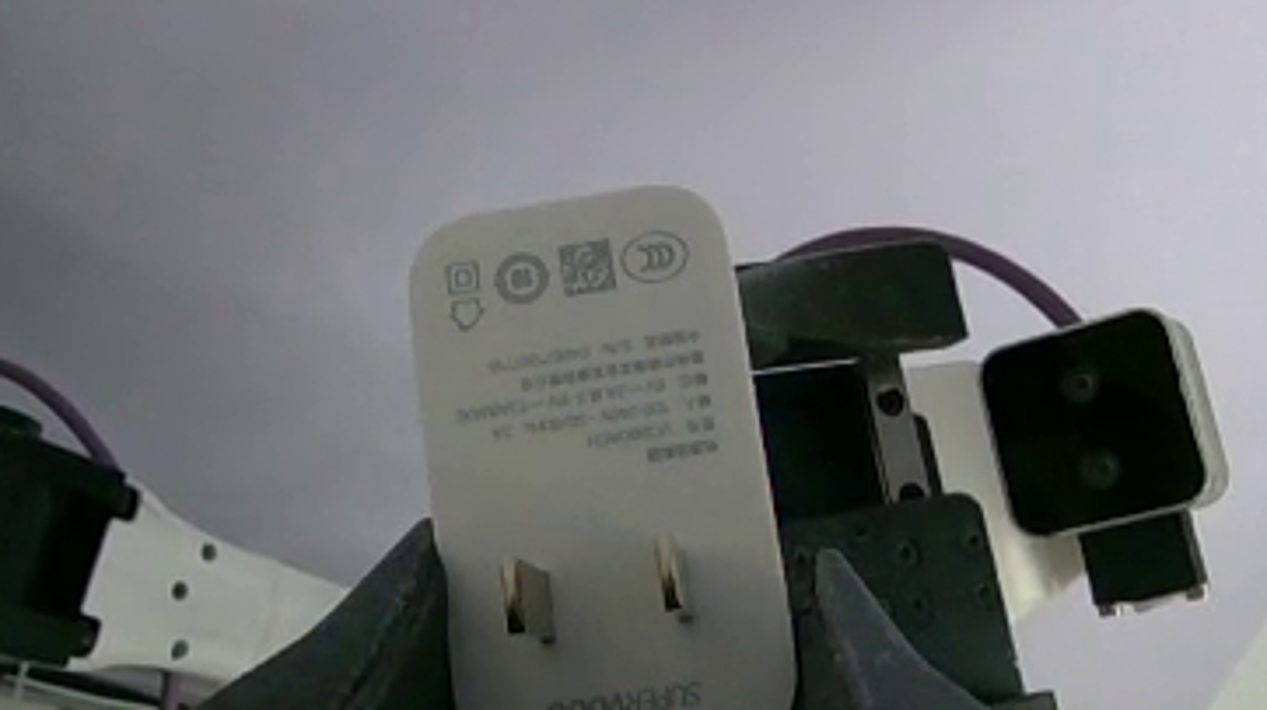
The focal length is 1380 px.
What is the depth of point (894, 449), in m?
0.270
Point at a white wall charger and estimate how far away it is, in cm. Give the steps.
Pixel: (621, 638)
Endpoints: (434, 510), (763, 459)
Size in the image = sqrt((763 - 434)^2 + (510 - 459)^2) = 333 px
Real size ≈ 3.1 cm
Distance = focal length * real size / size in the image = 1380 * 3.1 / 333 = 12.8 cm
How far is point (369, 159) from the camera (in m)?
0.705
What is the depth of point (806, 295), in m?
0.238
